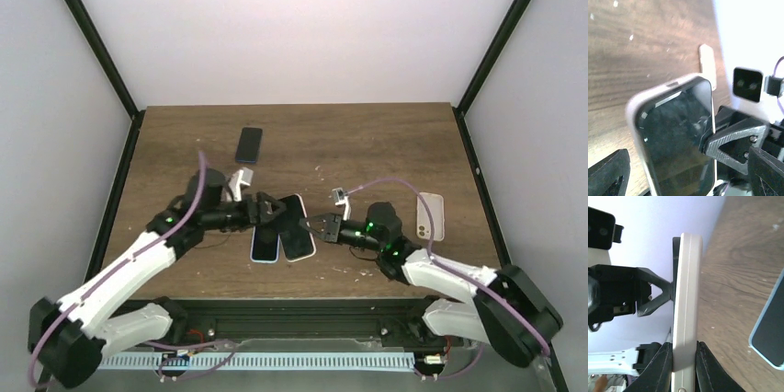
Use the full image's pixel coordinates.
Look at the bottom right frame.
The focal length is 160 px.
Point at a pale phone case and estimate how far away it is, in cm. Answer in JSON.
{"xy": [686, 286], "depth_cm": 8.1}
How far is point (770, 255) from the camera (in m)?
0.31
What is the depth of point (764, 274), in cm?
30.9
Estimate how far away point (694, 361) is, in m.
0.08
